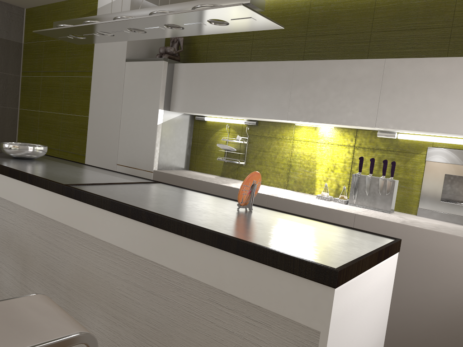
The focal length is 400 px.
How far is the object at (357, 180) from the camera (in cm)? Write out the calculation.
Endpoints: (361, 156), (353, 203)
Real span ~ 33.5 cm
Apparent span = sqrt((361 - 353)**2 + (203 - 156)**2) = 48 px
Distance from the camera = focal length * real span / apparent span = 400 * 33.5 / 48 = 279.2 cm
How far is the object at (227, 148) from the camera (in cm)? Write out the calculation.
Endpoints: (216, 144), (236, 151)
Real span ~ 18.4 cm
Apparent span = sqrt((236 - 216)**2 + (151 - 144)**2) = 21 px
Distance from the camera = focal length * real span / apparent span = 400 * 18.4 / 21 = 350.5 cm
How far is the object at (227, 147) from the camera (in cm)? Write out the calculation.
Endpoints: (216, 145), (236, 150)
Real span ~ 18.2 cm
Apparent span = sqrt((236 - 216)**2 + (150 - 145)**2) = 21 px
Distance from the camera = focal length * real span / apparent span = 400 * 18.2 / 21 = 346.7 cm
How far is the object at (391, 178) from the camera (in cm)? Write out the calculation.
Endpoints: (393, 161), (387, 194)
Real span ~ 22.8 cm
Apparent span = sqrt((393 - 387)**2 + (194 - 161)**2) = 34 px
Distance from the camera = focal length * real span / apparent span = 400 * 22.8 / 34 = 268.2 cm
